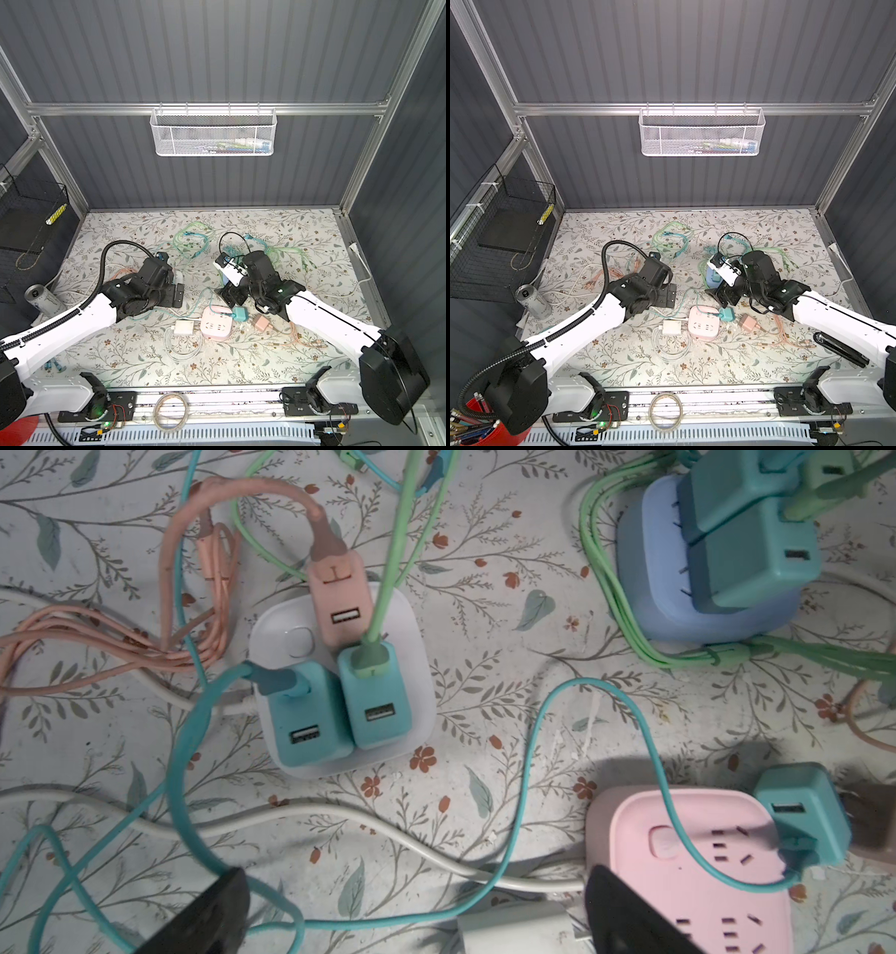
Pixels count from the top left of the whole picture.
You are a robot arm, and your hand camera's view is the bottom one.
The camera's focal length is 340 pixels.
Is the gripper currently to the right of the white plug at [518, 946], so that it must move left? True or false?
false

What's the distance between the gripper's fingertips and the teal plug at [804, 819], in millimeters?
around 228 mm

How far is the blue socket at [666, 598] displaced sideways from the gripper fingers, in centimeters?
15.5 cm right

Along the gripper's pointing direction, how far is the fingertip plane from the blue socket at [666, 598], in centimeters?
around 14.6 cm

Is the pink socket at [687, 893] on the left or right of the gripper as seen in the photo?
right

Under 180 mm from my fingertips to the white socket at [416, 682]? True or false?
true

